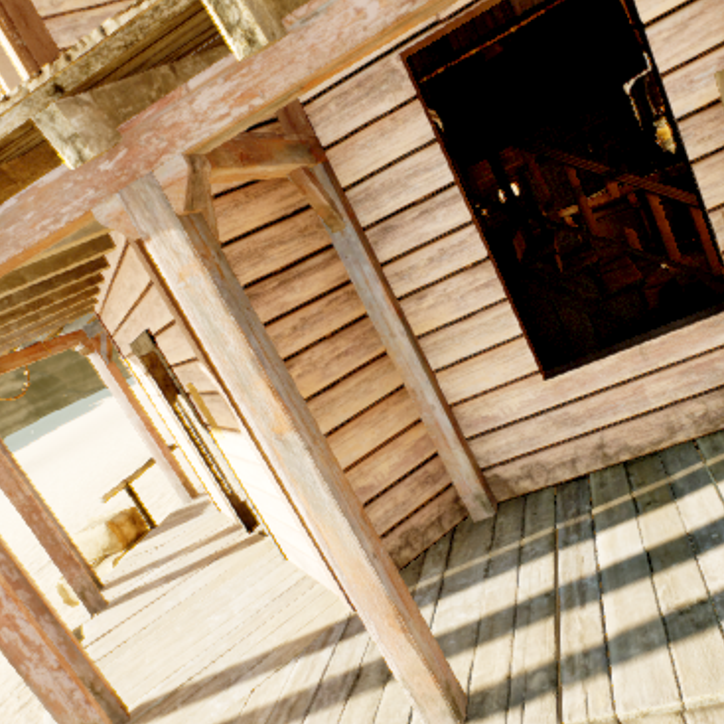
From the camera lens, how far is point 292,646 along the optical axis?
4103 mm

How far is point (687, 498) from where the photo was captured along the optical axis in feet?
11.2

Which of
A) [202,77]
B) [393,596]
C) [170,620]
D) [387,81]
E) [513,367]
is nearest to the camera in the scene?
[202,77]

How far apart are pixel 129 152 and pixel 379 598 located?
1.96m

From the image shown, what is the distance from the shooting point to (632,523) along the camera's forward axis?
3.47 m

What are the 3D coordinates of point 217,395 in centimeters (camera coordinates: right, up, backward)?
(-92, -23, -422)

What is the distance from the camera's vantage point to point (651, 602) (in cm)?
282

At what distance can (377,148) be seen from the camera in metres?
4.04

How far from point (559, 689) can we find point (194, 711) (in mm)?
2448

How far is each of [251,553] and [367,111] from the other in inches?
162

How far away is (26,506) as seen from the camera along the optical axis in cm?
649

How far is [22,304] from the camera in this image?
16.0ft

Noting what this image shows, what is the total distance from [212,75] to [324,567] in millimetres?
3021

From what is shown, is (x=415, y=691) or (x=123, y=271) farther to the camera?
(x=123, y=271)

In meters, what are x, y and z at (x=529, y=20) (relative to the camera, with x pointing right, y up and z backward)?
(1.00, 1.99, -3.75)

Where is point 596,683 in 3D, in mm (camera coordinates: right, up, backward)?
(1020, -1395, -2566)

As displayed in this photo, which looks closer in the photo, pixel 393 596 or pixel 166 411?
pixel 393 596

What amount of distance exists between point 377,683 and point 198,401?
8.40 ft

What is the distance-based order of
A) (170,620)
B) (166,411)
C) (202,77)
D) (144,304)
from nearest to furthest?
(202,77)
(144,304)
(170,620)
(166,411)

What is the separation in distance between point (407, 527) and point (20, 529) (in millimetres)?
16515

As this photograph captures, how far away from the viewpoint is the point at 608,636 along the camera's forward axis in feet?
9.07

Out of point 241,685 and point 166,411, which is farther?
point 166,411

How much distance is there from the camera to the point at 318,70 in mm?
2092
